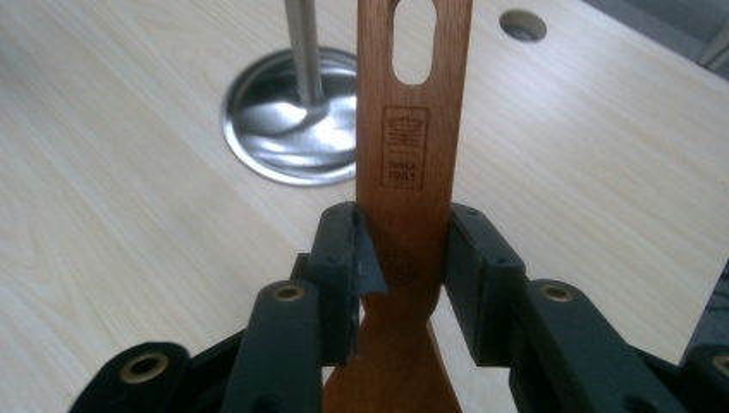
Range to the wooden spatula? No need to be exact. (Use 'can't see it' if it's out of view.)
4 in

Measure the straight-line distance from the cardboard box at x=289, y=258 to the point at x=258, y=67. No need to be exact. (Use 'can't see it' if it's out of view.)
can't see it

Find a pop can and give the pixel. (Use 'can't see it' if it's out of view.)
can't see it

